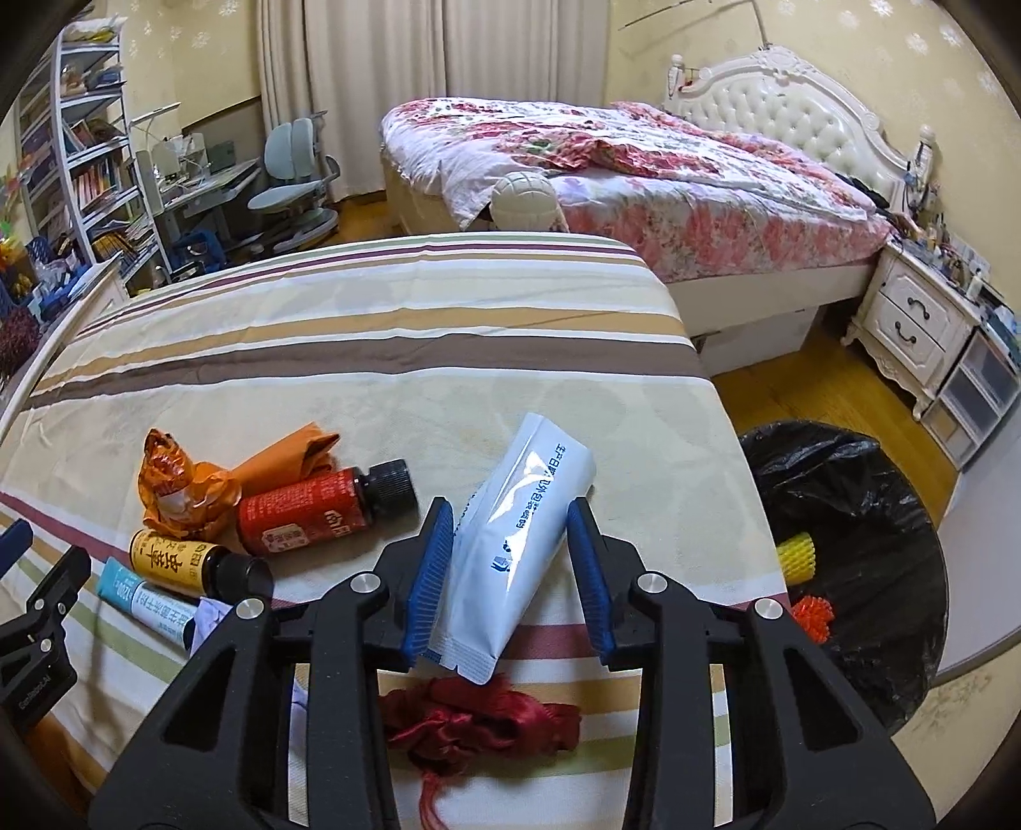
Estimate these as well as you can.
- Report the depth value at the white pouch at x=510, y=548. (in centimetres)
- 10.8 centimetres
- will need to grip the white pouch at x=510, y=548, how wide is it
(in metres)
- 0.029 metres
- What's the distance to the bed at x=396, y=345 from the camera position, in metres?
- 0.214 metres
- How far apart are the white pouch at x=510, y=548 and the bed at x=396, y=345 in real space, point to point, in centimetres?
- 14.6 centimetres
